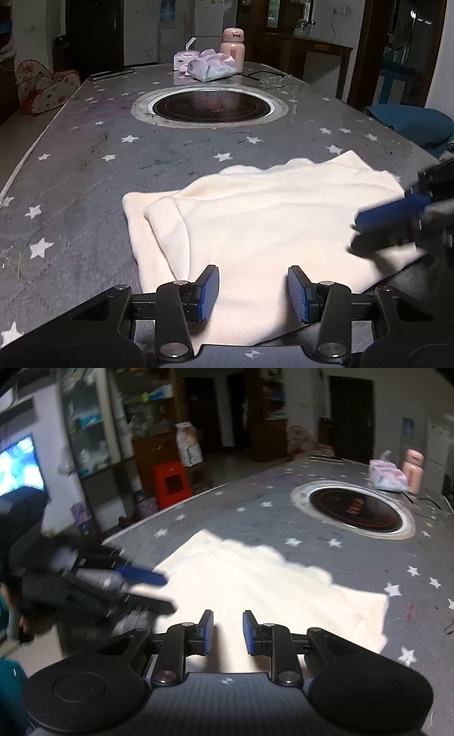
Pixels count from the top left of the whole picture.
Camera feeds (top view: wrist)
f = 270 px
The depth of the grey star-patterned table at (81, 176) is 0.293 metres.
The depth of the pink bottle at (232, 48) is 0.763 metres.
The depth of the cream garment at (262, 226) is 0.197 metres.
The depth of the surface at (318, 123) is 0.464 metres.
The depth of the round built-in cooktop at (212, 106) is 0.527 metres.
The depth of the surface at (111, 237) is 0.212 metres.
